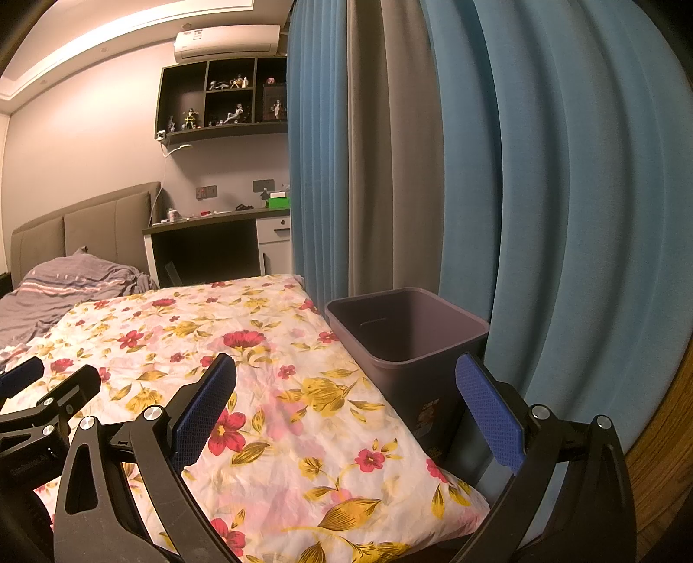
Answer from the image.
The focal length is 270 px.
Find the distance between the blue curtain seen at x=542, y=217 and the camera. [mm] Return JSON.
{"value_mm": 269}
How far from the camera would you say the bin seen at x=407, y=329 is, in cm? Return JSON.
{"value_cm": 59.4}
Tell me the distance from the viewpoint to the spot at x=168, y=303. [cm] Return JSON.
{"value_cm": 59.7}
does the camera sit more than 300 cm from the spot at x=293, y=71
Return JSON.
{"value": false}
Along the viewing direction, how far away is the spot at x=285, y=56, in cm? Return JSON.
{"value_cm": 134.7}
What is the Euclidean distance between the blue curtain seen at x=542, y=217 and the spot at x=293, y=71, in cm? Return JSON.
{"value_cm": 157.4}
